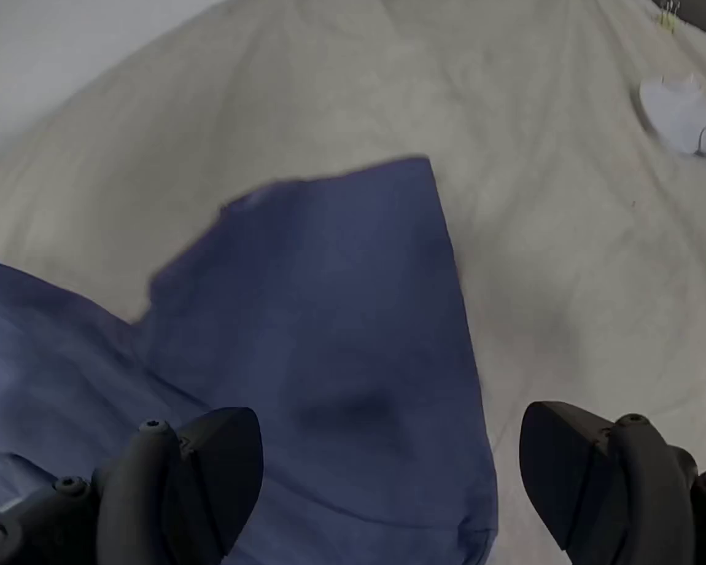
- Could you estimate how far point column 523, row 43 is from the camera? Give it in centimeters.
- About 24 cm.
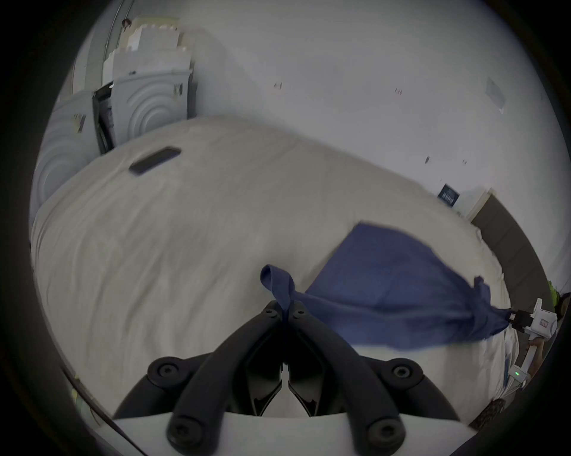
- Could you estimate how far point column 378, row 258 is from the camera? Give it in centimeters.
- About 28 cm.
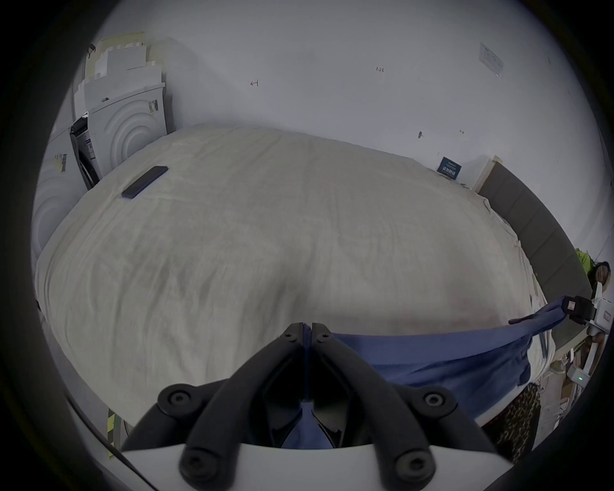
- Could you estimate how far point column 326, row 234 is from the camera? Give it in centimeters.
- About 34 cm.
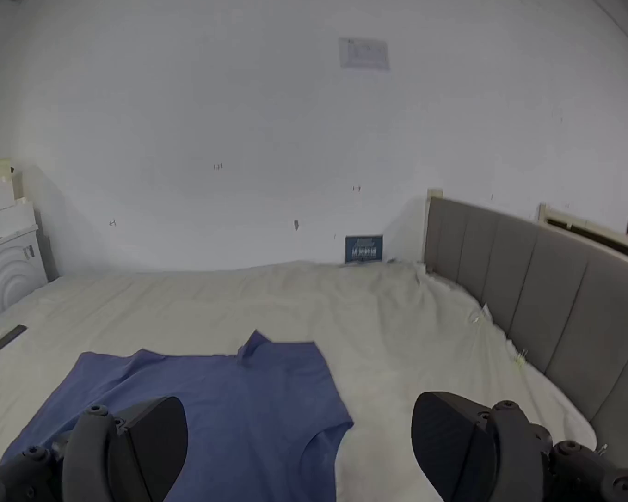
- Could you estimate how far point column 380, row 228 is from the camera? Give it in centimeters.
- About 121 cm.
